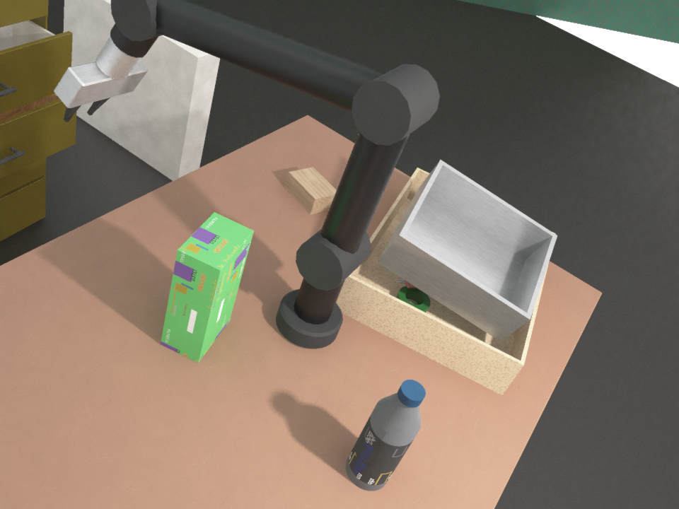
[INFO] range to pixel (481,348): 1.019 m.
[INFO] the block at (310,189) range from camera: 1.253 m.
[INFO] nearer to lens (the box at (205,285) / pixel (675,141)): The box at (205,285).
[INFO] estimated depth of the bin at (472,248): 1.171 m.
